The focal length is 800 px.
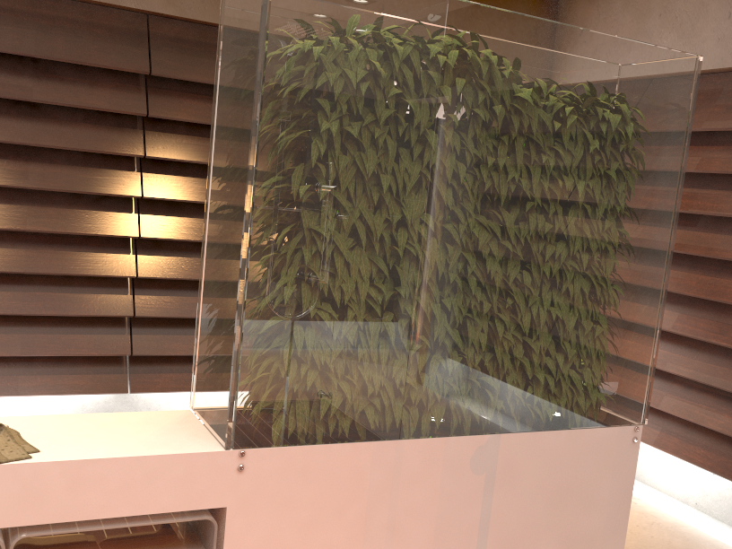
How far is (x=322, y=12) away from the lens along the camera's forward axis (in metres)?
1.93

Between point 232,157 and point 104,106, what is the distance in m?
1.84

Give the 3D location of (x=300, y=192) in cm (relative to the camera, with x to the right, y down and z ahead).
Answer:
(-16, -20, 198)

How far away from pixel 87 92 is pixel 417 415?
7.51ft

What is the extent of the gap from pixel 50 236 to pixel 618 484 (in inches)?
104

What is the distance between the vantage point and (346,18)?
1.96 metres

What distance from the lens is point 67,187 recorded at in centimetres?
357

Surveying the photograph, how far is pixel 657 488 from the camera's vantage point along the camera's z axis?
404 centimetres

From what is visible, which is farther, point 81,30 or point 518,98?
point 81,30

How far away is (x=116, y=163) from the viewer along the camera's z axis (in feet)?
12.2

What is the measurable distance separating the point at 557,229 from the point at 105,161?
7.42 ft

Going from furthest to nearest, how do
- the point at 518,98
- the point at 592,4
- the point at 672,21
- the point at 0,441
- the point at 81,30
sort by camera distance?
the point at 592,4 → the point at 672,21 → the point at 81,30 → the point at 518,98 → the point at 0,441

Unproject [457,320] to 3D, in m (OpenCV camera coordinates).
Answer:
(0.26, 0.13, 2.24)

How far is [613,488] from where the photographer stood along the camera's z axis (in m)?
2.63

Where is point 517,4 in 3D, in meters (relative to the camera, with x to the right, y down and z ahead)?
(0.86, -1.55, 4.59)

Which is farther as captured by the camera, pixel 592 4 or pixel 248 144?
pixel 592 4

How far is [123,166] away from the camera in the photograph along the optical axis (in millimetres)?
3729

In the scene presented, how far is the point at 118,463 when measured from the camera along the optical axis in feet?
6.13

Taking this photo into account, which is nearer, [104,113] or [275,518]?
[275,518]

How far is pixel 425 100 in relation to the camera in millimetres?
2097

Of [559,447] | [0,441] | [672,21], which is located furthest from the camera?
[672,21]

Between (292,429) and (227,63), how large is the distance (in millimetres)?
972

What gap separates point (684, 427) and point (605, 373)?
4.93 ft
